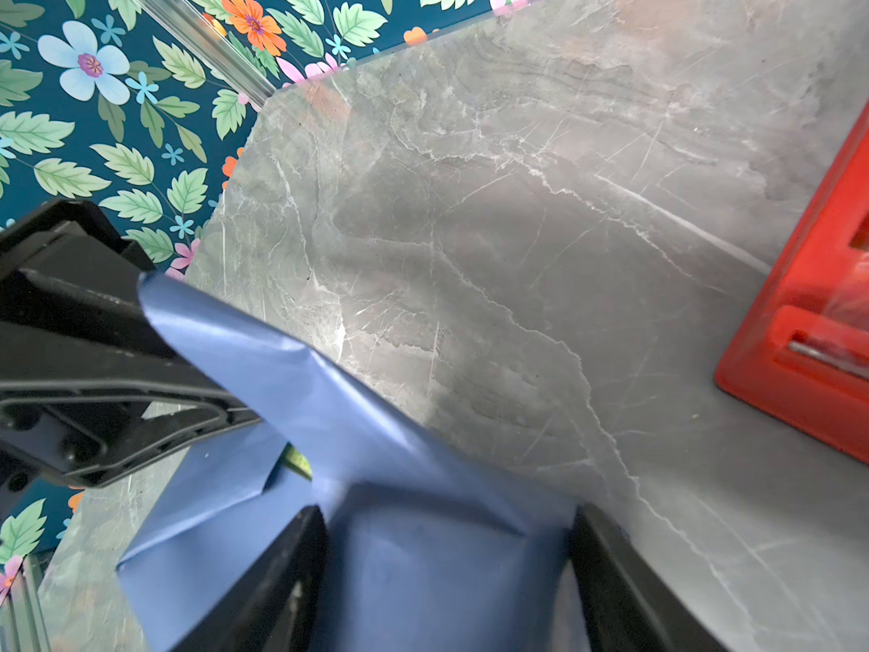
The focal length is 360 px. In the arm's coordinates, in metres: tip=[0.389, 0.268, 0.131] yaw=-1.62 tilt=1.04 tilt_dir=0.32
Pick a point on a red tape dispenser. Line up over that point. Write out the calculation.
Red tape dispenser: at (833, 358)
Spot straight below the gripper: (442, 523)
Offset right in the picture ≈ 0.100 m
Offset up in the picture ≈ 0.038 m
Picture right, in the arm's axes = (cos(yaw), sin(yaw)) = (cos(-1.62), sin(-1.62)) = (-0.049, -0.999)
Picture up, in the arm's axes = (-sin(yaw), cos(yaw)) = (0.999, -0.049)
Move = offset right × picture right + offset up × picture up = 0.100 × (-0.049, -0.999) + 0.038 × (0.999, -0.049) = (0.033, -0.102) m
Goal = tip + move = (0.389, 0.268) + (0.033, -0.102) = (0.422, 0.166) m
Length of the move = √(0.033² + (-0.102)²) = 0.107 m
Lined up already (within 0.02 m)? 0.107 ≥ 0.02, so no
